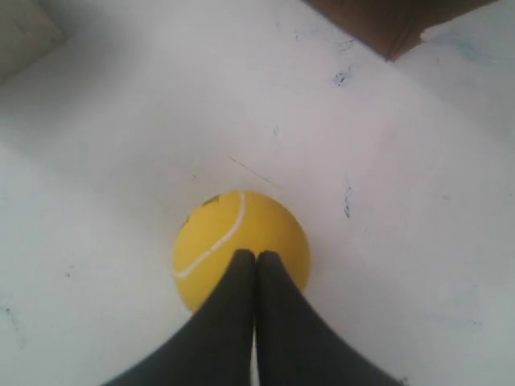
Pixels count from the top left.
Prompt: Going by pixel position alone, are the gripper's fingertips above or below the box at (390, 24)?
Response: Below.

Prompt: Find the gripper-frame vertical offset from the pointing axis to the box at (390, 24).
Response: Up by 0.073 m.

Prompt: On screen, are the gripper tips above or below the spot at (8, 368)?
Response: Above.

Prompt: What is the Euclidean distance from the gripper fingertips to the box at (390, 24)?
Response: Approx. 0.155 m.

